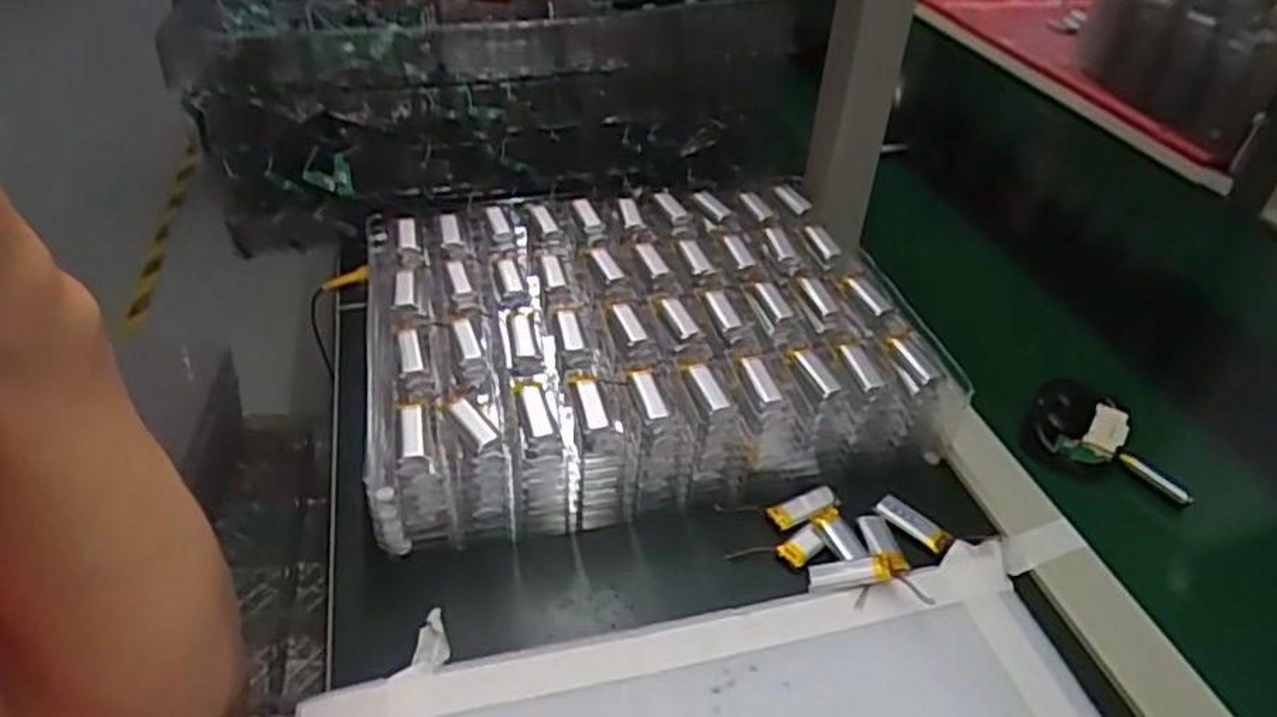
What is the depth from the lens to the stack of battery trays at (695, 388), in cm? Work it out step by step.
Edge pixels: (366, 461), (960, 388)
Actual span across the line of sight ≈ 38.1 cm
Span in pixels = sqrt((960 - 366)^2 + (461 - 388)^2) = 598 px
Focal length ≈ 830 px
Depth = focal length * actual span / span in pixels = 830 * 38.1 / 598 = 52.9 cm
